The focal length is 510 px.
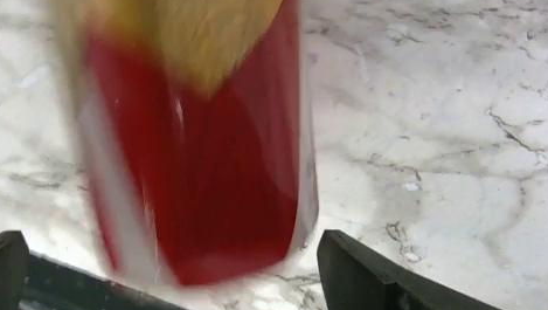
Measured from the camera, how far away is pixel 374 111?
0.714ft

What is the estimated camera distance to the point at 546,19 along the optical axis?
0.188 meters

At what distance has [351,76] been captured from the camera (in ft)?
0.688

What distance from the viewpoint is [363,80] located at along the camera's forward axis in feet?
0.689

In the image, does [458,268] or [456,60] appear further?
[458,268]

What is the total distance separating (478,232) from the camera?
24.9cm

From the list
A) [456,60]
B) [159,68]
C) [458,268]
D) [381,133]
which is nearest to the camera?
[159,68]

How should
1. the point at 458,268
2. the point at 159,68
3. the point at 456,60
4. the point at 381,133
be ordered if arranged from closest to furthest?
the point at 159,68, the point at 456,60, the point at 381,133, the point at 458,268

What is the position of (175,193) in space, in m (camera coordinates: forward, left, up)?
(0.159, 0.032, -0.012)

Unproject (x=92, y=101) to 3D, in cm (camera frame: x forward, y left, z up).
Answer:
(14.8, 5.5, 1.6)

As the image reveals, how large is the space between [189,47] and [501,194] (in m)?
0.159

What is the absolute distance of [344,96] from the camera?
0.707 feet

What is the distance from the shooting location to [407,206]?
246mm

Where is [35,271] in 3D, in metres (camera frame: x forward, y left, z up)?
(0.326, 0.165, -0.081)

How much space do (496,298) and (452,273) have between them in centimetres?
2.8

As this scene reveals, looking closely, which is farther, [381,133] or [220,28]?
[381,133]

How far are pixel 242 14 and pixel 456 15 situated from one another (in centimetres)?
8.6

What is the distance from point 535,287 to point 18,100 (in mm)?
271

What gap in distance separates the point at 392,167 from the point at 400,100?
3.4 cm

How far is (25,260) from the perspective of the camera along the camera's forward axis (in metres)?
0.136

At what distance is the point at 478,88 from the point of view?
0.206 meters

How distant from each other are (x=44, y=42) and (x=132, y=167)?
0.101 meters

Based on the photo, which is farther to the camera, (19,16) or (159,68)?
(19,16)
